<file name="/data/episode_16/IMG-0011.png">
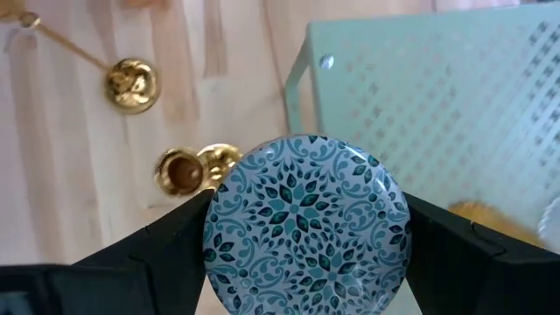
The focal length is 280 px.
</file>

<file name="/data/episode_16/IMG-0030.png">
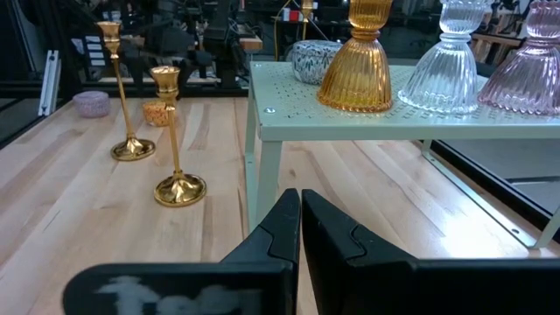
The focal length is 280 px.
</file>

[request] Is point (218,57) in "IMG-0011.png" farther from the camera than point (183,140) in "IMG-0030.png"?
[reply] no
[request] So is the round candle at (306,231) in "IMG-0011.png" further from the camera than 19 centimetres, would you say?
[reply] no
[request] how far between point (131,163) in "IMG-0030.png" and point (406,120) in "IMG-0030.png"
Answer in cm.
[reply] 38.6
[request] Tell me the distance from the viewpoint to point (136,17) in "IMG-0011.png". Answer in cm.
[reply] 33.8
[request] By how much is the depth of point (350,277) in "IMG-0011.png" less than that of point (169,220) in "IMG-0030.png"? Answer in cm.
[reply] 24.3
